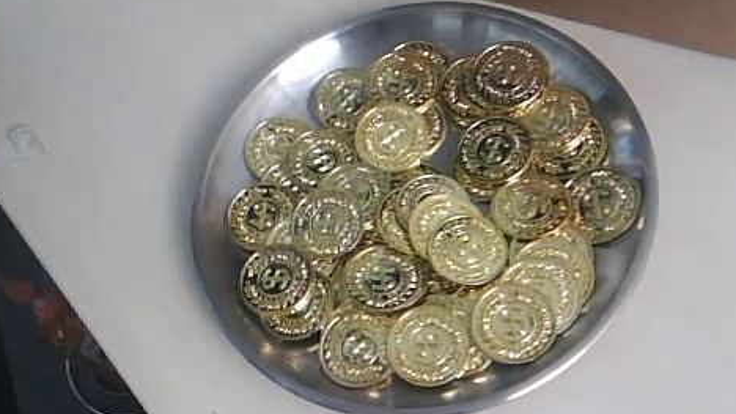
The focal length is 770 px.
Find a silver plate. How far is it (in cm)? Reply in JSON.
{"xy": [225, 284], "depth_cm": 34.8}
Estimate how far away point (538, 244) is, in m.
0.328
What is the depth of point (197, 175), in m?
0.382
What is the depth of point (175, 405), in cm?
34.1
